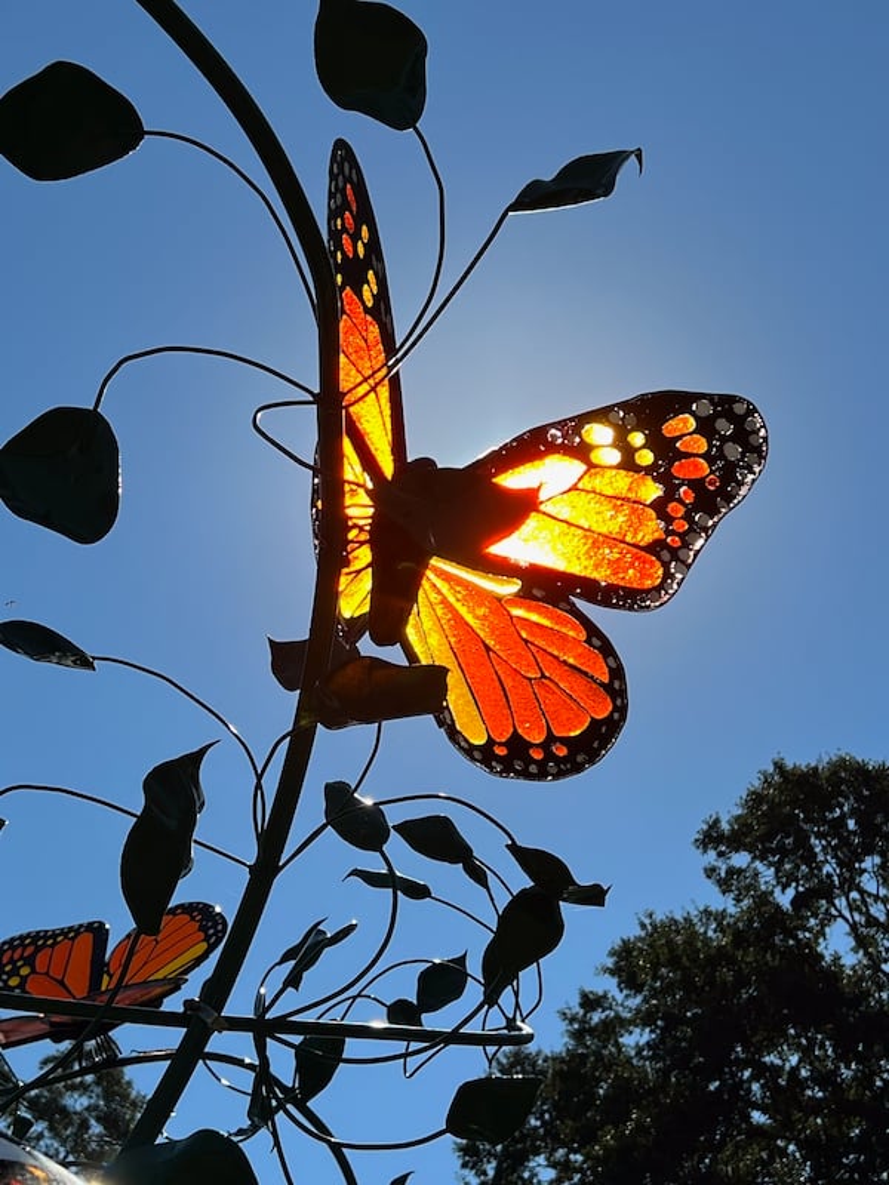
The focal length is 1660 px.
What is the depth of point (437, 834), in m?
1.160
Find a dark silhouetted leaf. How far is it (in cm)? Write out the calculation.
Pixel: (162, 839)
Opposite edges: (138, 929), (185, 753)
Size in the image = √((185 - 138)² + (929 - 753)²) = 182 px
Physical size ≈ 9.5 cm
Distance from the camera = focal length × physical size / size in the image = 1660 × 9.5 / 182 = 86.6 cm
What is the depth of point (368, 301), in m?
1.275
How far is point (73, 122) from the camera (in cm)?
86.5
